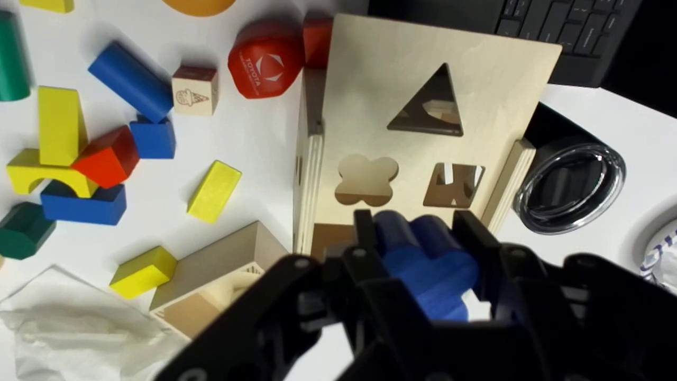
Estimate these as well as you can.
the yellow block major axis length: 0.064m.
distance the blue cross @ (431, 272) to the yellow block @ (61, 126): 0.336m.
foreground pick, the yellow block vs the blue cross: The blue cross.
